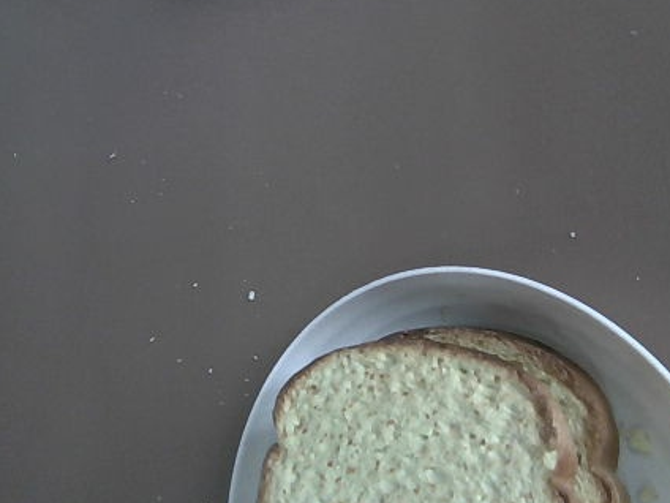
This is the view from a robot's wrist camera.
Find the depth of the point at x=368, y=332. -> ~11.2 in.
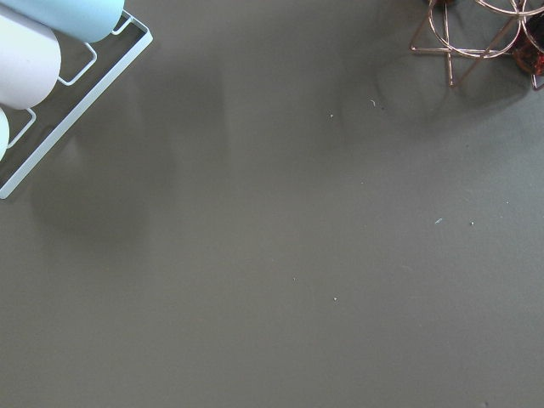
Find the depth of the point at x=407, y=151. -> ~15.8 in.
